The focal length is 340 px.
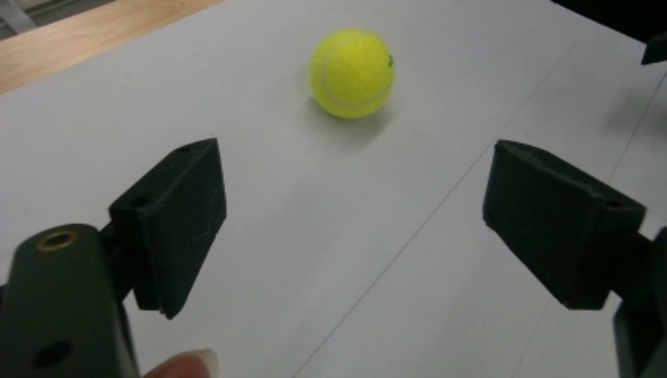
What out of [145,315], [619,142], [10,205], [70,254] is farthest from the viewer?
[619,142]

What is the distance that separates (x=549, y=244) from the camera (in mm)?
80

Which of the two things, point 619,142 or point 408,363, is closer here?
point 408,363

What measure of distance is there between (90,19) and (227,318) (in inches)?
14.02

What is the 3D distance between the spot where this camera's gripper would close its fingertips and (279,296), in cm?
12.1

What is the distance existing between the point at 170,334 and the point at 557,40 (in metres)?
0.479

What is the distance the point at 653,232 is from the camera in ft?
0.856

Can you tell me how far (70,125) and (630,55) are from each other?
0.569 meters

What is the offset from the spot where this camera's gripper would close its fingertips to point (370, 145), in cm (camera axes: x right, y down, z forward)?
(2.5, -3.0, 16.4)

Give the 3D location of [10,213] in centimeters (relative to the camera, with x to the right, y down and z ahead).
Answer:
(-20.0, 1.5, 20.9)

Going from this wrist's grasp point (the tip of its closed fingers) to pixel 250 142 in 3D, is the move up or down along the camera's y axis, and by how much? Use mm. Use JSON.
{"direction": "up", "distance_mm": 31}

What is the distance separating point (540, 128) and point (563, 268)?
10.99 inches

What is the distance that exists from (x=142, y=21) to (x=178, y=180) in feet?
1.228

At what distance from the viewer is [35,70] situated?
308 mm

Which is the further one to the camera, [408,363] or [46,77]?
[46,77]

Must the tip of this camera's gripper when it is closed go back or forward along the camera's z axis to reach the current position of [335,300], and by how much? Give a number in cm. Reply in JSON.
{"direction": "forward", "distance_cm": 9.6}

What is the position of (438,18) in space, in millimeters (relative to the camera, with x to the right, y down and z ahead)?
(119, -194, 386)

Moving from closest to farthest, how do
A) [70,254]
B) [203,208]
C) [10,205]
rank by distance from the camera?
[70,254], [203,208], [10,205]

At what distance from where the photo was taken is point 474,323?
0.207 m

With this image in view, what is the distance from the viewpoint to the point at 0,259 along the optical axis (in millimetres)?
195

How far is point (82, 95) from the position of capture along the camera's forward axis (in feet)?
0.876

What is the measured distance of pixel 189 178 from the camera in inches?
3.28

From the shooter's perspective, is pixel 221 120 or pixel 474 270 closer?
pixel 474 270

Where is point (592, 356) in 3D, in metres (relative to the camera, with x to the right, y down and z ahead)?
(0.157, 0.101, 0.205)

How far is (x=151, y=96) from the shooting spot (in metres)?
0.273

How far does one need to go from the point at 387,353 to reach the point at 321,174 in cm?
12.6

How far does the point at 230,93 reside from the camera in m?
0.284
